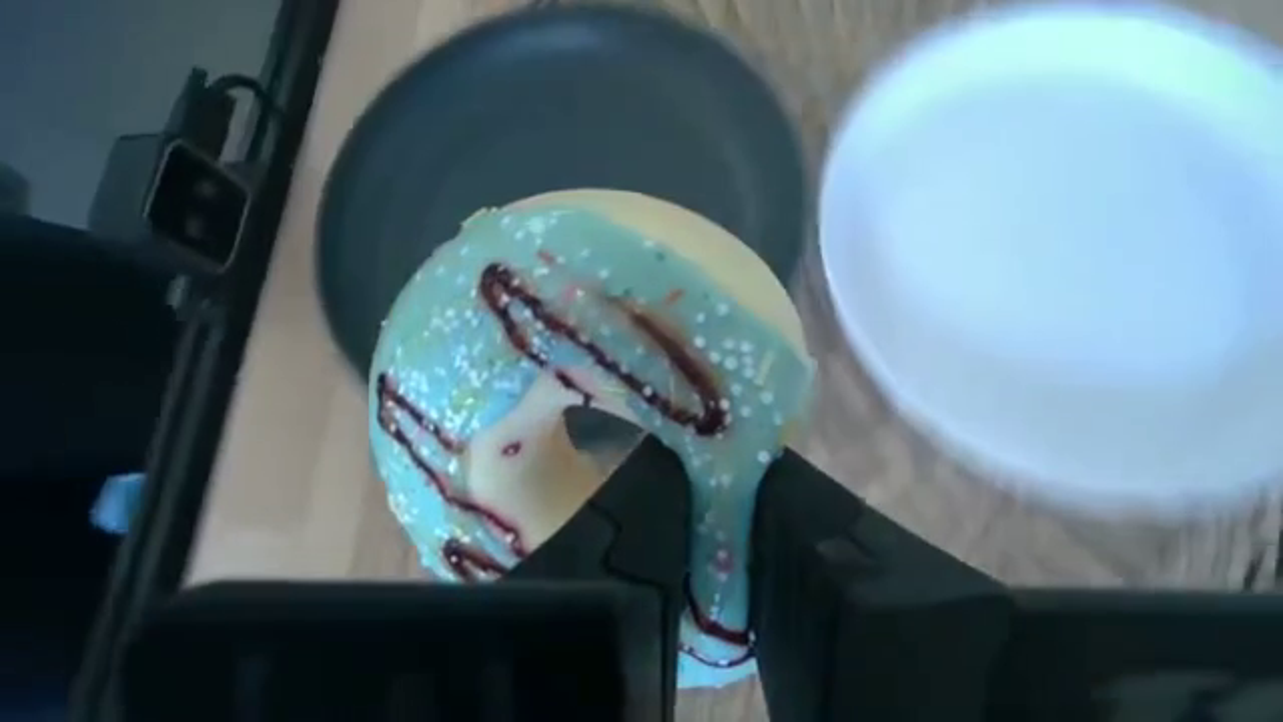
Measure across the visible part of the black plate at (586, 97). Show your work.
Actual size ≈ 18.5 cm
Edge pixels: (319, 219), (782, 115)
Apparent size = √((782 - 319)² + (219 - 115)²) = 475 px
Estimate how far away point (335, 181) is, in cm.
25.7
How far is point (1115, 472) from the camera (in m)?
0.223
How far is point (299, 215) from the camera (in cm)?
29.9
